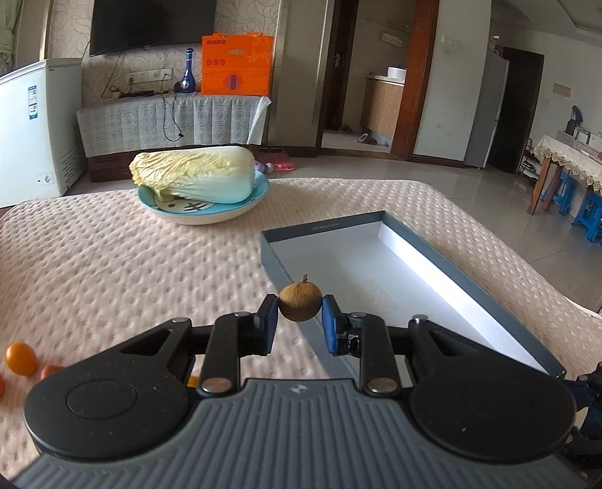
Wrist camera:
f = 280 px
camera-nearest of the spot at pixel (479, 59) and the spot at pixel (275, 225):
the spot at pixel (275, 225)
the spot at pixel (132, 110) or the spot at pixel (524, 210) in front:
the spot at pixel (132, 110)
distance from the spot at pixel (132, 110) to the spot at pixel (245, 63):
0.71 m
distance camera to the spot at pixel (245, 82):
1.42 m
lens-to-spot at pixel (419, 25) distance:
1.86 m
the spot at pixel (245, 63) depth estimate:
1.34 m
